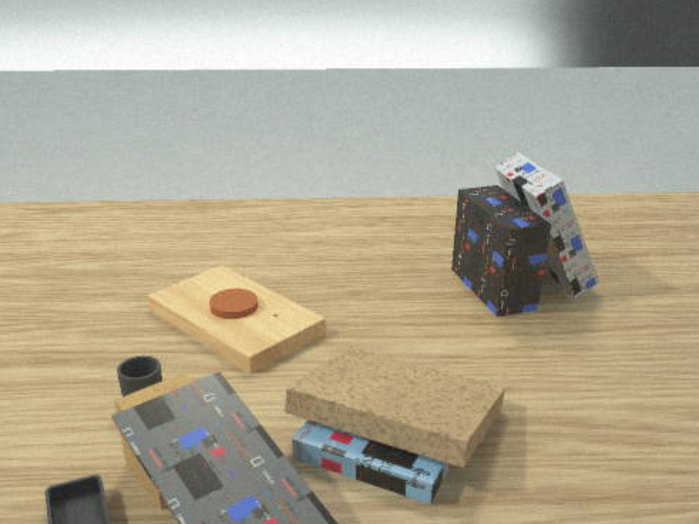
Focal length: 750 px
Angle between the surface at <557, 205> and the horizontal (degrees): 90
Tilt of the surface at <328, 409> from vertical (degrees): 14
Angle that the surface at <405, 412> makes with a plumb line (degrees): 77
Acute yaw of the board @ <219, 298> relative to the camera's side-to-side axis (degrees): 44
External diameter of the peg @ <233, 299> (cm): 4
